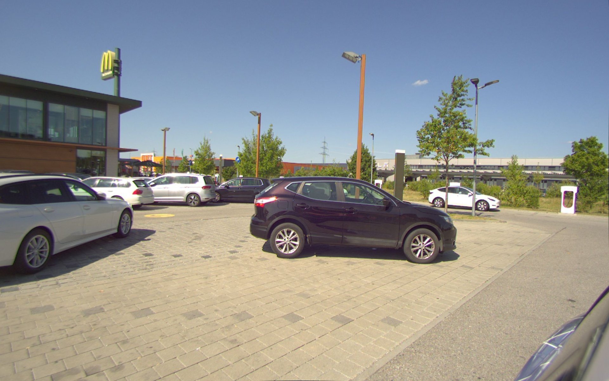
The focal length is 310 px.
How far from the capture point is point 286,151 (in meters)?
23.0

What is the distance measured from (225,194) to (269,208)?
43.4 feet

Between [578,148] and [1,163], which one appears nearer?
[578,148]

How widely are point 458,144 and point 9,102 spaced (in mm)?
37649

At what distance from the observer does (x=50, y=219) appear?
4978 millimetres

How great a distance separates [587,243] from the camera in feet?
28.6

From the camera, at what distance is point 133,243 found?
6.85m

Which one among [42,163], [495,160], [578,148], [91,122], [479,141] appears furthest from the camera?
[495,160]

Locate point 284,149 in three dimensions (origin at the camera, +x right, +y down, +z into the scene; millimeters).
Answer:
(-1222, -2676, 23263)

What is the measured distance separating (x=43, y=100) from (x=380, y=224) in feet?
122

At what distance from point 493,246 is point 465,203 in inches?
622

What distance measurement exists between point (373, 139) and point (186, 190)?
19.8 metres

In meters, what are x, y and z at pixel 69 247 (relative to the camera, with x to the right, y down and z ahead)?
(-4.06, 1.02, 5.53)

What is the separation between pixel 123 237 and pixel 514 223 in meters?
14.0

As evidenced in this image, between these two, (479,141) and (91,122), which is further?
(91,122)

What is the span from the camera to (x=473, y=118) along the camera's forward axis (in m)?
14.4

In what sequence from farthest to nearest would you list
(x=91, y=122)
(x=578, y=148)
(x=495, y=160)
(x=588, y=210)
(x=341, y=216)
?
(x=495, y=160), (x=91, y=122), (x=578, y=148), (x=588, y=210), (x=341, y=216)

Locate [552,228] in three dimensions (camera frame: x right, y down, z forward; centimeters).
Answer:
(936, 148, 1168)

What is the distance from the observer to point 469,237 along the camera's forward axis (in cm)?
926

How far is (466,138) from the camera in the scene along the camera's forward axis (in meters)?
14.0

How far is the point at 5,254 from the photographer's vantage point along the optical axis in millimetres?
4218

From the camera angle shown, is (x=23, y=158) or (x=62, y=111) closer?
(x=23, y=158)

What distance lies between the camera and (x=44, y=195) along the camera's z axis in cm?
507
